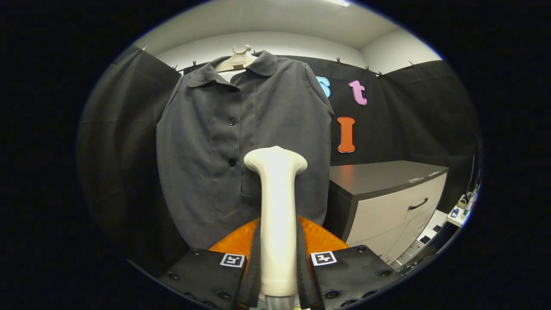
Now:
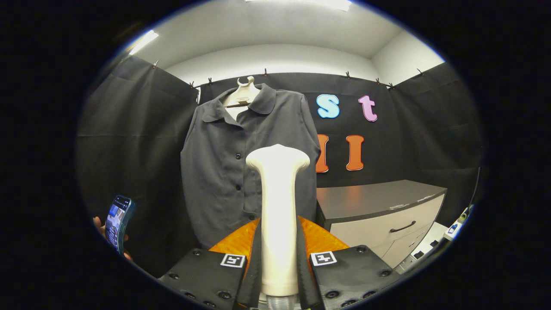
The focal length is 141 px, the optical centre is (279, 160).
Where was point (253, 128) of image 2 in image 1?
[251, 90]
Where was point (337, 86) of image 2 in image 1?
[328, 70]
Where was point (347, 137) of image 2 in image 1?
[338, 119]
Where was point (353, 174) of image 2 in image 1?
[345, 156]
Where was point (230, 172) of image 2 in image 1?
[220, 142]
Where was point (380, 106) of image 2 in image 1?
[370, 91]
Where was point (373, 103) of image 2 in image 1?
[363, 88]
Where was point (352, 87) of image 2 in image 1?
[343, 72]
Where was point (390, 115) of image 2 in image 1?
[380, 100]
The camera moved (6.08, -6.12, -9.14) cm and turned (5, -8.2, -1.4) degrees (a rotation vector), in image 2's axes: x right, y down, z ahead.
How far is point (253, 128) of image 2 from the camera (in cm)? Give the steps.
Match in image 1: (251, 90)
Lens distortion: too large to triangulate
Estimated depth ≈ 42.3 cm
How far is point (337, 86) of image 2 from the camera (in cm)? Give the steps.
Match in image 1: (328, 70)
Lens distortion: too large to triangulate
Estimated depth ≈ 111.0 cm
